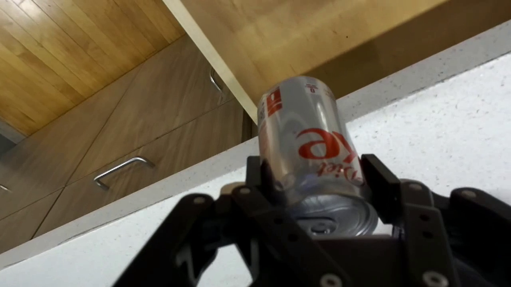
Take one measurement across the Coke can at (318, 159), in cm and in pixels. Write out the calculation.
Real size ~ 4.5 cm
Endpoints: (272, 175), (354, 147)
Apparent size = sqrt((354 - 272)**2 + (175 - 147)**2) = 87 px
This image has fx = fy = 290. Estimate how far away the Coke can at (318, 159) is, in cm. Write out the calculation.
Depth = focal length * real size / apparent size = 290 * 4.5 / 87 = 15.0 cm
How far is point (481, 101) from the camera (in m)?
0.222
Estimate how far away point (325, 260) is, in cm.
7.7
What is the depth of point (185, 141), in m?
0.453
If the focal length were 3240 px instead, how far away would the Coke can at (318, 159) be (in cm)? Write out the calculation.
Depth = focal length * real size / apparent size = 3240 * 4.5 / 87 = 167.6 cm
